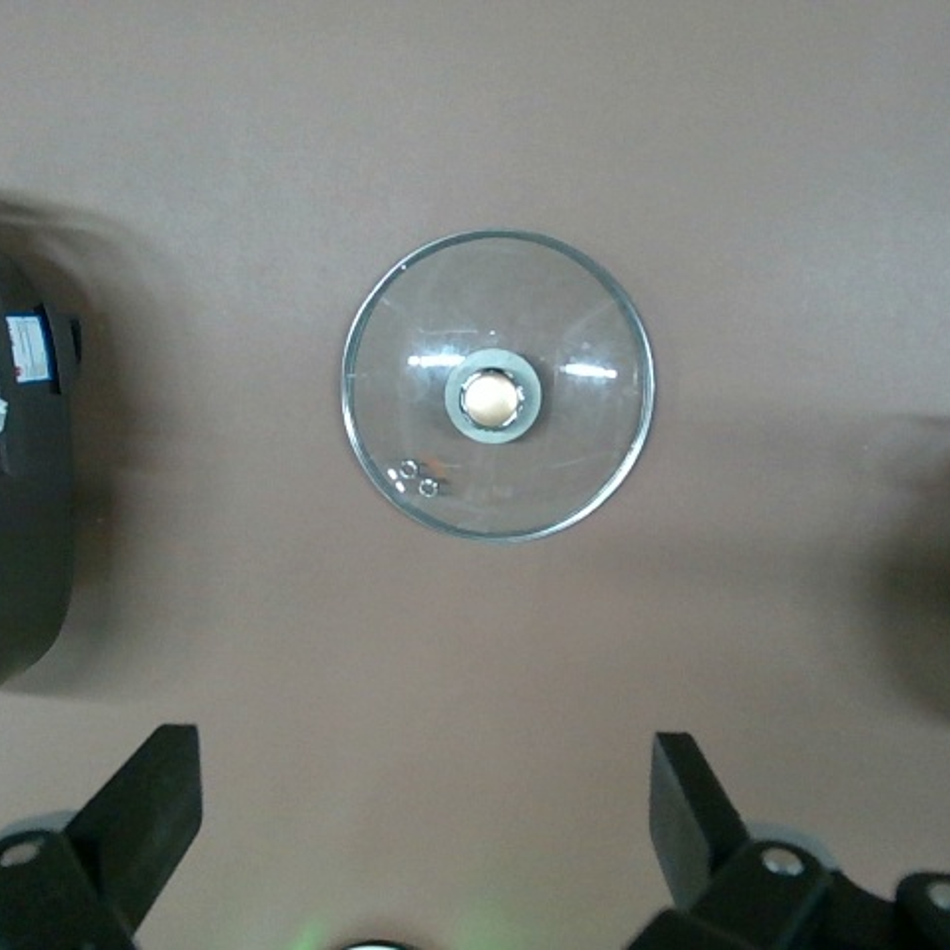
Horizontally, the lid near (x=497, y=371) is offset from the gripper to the right.
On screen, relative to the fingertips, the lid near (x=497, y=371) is higher.
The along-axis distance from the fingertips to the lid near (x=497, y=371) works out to 0.402m.
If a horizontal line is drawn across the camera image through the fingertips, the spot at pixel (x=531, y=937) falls below it.
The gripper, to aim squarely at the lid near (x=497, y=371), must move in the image up.
